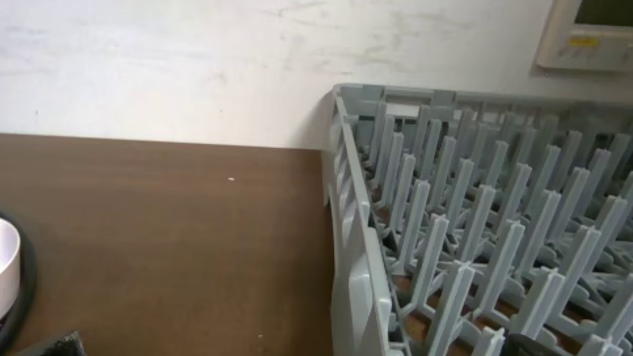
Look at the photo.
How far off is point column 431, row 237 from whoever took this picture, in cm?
About 30.3 cm
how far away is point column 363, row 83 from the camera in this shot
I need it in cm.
About 58.6 cm
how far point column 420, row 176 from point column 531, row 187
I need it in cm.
About 12.9 cm
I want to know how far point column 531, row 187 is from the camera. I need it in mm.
About 480 mm
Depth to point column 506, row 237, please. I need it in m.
About 0.309 m
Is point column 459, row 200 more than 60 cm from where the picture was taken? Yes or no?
No
